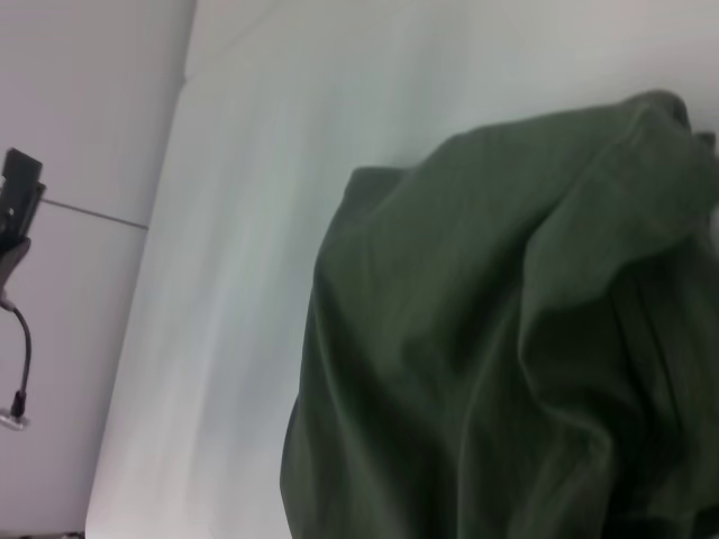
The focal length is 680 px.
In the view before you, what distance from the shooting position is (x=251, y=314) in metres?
0.57

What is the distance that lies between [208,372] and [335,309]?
0.28 metres

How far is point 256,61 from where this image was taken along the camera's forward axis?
0.71 metres

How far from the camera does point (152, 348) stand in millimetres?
773

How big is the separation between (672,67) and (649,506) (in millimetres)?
187

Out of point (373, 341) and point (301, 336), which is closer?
point (373, 341)

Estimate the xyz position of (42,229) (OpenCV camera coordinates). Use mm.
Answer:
(-401, -54, 850)

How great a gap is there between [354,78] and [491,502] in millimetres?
367

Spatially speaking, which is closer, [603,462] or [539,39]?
[603,462]

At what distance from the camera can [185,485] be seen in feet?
1.96

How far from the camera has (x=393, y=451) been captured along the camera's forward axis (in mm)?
320

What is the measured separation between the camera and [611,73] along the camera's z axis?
327 millimetres

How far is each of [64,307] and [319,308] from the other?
59.6 centimetres

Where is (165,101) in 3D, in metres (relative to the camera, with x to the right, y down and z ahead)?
(-0.275, -0.237, 0.943)

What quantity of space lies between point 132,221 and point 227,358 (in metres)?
0.41

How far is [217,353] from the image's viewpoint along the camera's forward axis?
0.61 m

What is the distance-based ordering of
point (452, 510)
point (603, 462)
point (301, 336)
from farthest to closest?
point (301, 336) → point (452, 510) → point (603, 462)

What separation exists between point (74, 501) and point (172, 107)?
1.734ft

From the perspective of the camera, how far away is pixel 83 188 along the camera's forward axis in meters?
0.88

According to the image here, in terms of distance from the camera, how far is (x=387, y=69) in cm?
49.6

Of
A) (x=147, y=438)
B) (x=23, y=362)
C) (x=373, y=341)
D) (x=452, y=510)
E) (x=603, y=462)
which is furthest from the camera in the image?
(x=23, y=362)

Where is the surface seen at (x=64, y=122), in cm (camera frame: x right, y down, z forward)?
(-38.0, -19.0, 86.8)

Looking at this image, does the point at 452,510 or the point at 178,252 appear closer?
the point at 452,510
